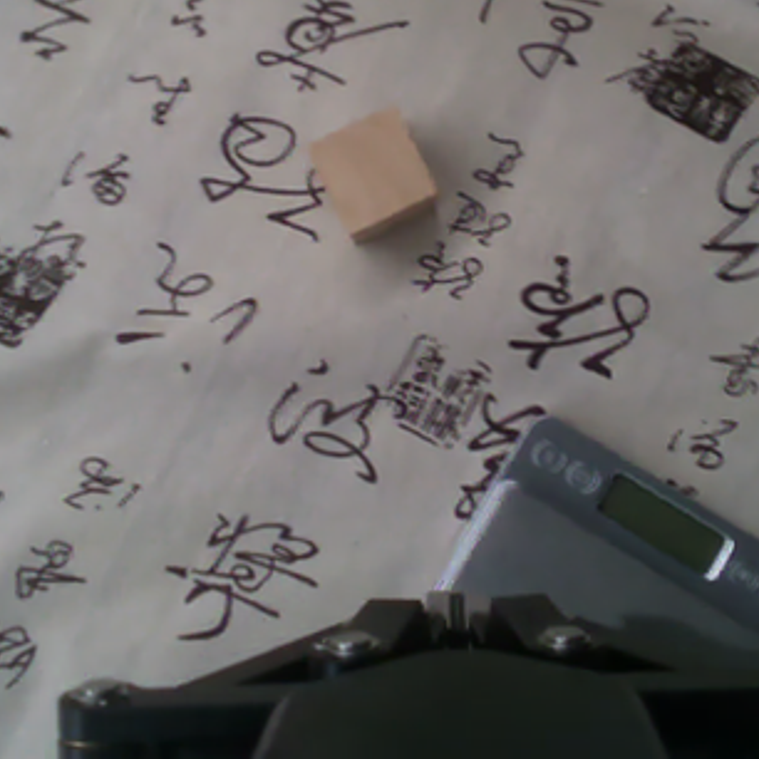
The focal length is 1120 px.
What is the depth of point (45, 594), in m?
0.35
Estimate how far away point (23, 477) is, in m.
0.35
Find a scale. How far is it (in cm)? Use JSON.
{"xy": [589, 537], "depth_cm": 35.3}
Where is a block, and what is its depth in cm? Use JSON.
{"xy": [368, 164], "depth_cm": 33.5}
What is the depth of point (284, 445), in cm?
35.7
